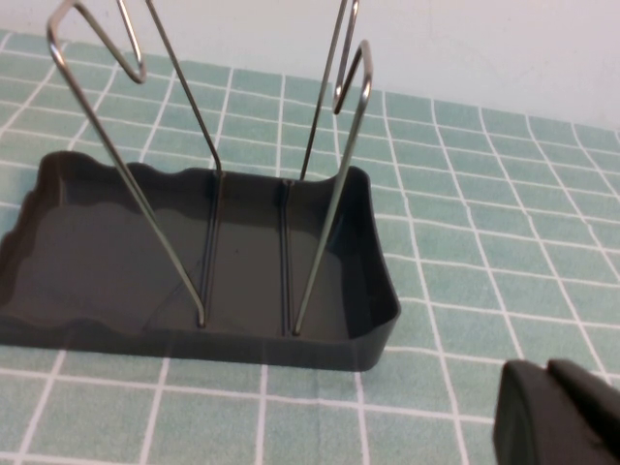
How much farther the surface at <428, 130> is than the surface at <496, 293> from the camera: 0.156 m.
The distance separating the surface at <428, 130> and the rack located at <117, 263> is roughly 0.329 m.
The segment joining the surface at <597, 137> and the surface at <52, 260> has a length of 0.540 m.
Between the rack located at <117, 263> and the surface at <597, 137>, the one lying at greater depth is the surface at <597, 137>.
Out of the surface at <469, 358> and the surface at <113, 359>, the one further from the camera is the surface at <469, 358>.
